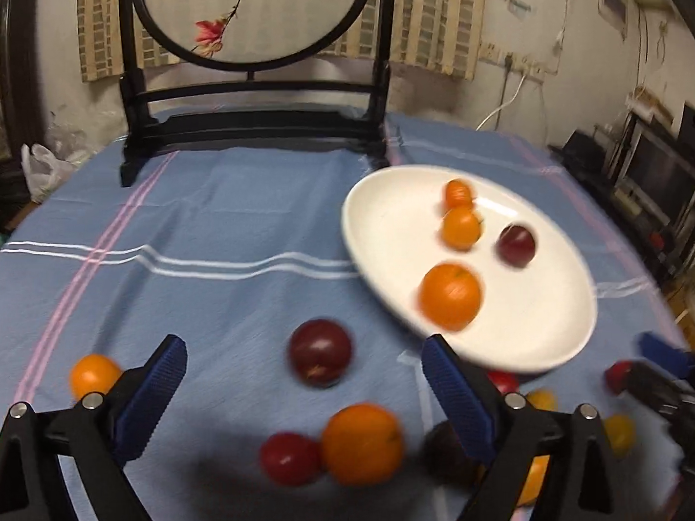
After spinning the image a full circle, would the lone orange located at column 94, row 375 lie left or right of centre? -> left
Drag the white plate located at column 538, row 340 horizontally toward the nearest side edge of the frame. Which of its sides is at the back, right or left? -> left
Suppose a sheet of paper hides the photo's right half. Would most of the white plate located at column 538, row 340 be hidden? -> yes
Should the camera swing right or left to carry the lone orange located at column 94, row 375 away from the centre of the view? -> right
